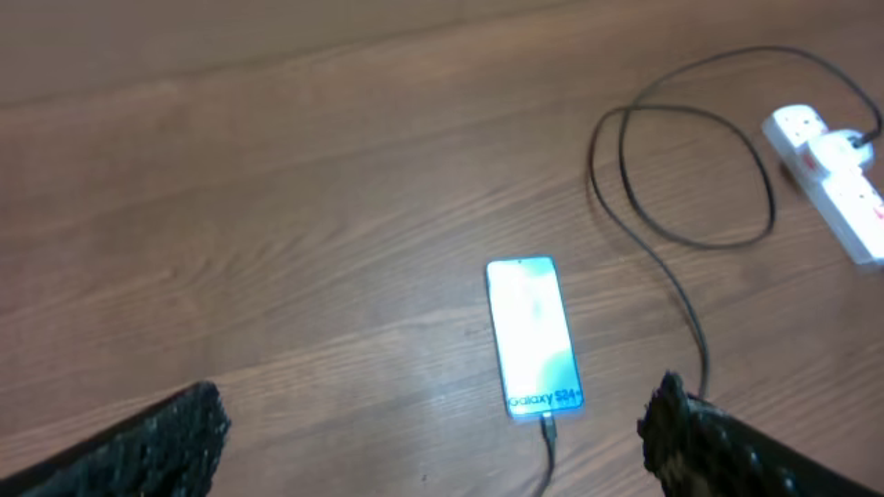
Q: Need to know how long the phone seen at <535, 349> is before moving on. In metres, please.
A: 0.155 metres.
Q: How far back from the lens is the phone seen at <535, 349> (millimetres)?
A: It's 450 millimetres away.
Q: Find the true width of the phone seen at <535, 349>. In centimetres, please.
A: 7.4 centimetres
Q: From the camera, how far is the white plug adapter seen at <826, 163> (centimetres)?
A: I'd estimate 49.9 centimetres.
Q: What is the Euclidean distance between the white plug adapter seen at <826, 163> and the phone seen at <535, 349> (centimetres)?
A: That's roughly 39.5 centimetres.
